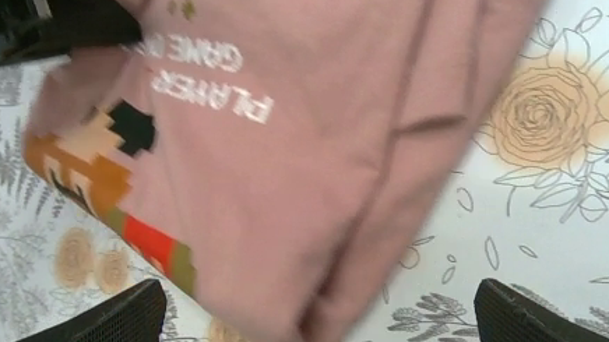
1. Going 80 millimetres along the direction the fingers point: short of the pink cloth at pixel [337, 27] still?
yes
